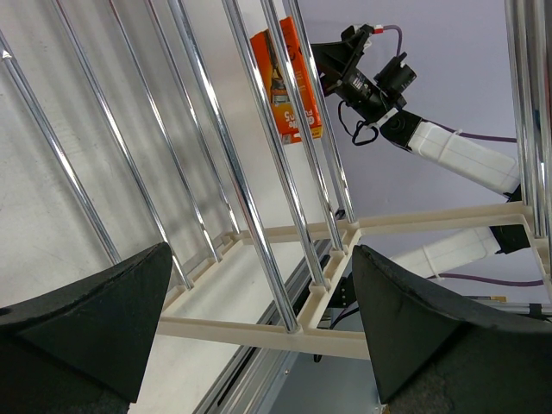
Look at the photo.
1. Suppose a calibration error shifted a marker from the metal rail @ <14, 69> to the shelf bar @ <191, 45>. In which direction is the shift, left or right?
Right.
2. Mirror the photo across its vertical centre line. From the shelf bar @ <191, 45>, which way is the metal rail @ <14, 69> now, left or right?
Right.
